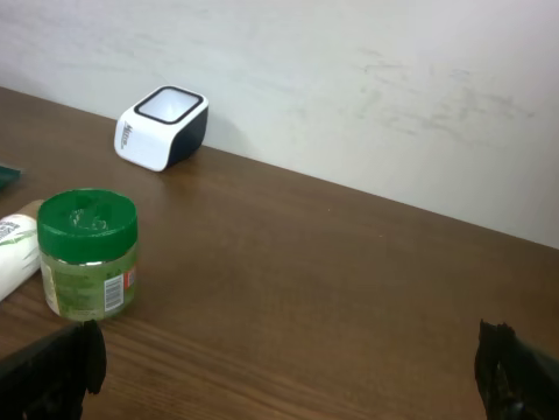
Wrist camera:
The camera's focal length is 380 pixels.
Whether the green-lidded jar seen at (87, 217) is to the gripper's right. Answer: no
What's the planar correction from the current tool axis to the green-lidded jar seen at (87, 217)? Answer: 13.7 cm left, 4.5 cm down.
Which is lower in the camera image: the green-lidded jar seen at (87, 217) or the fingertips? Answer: The fingertips.
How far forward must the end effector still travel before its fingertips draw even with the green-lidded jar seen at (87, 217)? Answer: About 16.7 cm.
